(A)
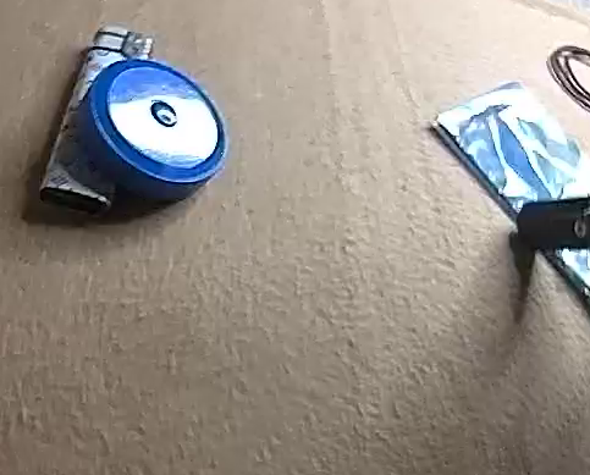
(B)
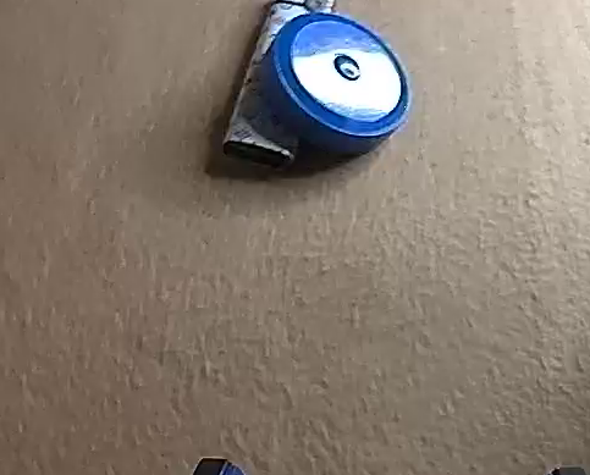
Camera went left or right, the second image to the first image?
right
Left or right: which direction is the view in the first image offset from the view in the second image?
right
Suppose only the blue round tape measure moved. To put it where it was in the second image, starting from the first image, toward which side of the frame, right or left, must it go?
right
